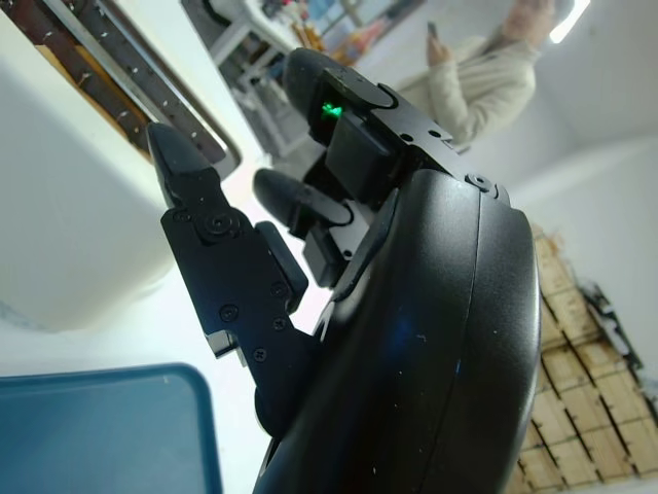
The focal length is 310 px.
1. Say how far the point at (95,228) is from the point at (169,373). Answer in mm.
roughly 167mm
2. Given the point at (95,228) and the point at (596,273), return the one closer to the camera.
the point at (95,228)
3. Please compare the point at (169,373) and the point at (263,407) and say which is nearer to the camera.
the point at (263,407)
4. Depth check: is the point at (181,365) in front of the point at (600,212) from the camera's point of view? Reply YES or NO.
YES
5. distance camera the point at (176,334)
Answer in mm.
roughly 305mm
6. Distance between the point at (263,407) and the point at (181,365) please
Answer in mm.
roughly 258mm
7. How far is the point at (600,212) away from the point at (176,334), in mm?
roughly 4183mm
